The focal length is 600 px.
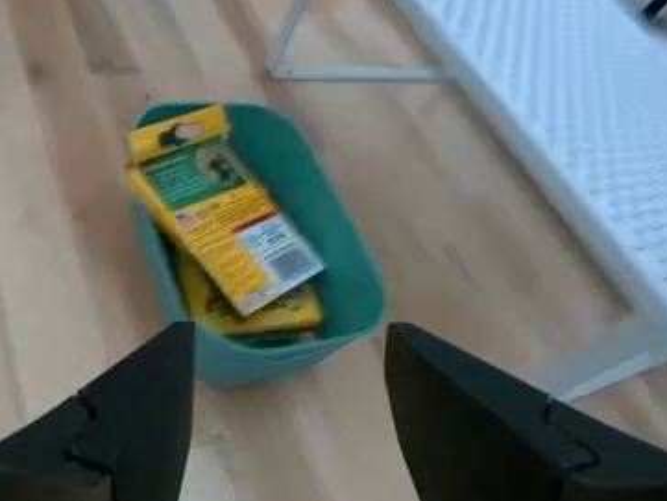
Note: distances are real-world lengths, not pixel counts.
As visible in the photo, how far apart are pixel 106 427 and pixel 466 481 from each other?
4.6cm

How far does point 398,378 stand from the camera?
0.330 feet

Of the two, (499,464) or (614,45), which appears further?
(614,45)

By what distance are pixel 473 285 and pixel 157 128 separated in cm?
24.7

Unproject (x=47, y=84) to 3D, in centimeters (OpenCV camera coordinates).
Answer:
(-19.0, -11.1, 37.3)

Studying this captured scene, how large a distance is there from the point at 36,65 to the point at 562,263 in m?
0.418

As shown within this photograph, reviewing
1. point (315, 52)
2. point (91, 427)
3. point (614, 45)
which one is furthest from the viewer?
point (315, 52)

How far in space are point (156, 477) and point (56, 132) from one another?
333mm

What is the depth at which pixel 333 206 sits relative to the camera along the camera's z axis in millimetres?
340

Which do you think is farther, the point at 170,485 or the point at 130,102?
the point at 130,102

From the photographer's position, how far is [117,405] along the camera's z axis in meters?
0.069

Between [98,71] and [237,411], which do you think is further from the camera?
[98,71]

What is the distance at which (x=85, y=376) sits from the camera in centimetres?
27.6

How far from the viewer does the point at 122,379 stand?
0.077 m

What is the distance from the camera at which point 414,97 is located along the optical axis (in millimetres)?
562

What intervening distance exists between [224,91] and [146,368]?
396mm

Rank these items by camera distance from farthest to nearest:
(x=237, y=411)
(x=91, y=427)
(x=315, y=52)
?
(x=315, y=52) > (x=237, y=411) > (x=91, y=427)

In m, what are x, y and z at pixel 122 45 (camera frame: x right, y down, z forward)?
(-0.157, -0.154, 0.429)

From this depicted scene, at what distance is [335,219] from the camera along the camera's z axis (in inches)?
13.36

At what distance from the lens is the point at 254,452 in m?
0.294

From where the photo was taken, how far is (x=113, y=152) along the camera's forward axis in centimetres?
36.5

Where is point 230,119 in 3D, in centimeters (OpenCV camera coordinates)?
(-6.1, -7.7, 34.9)

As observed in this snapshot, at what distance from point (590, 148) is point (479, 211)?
0.175 meters
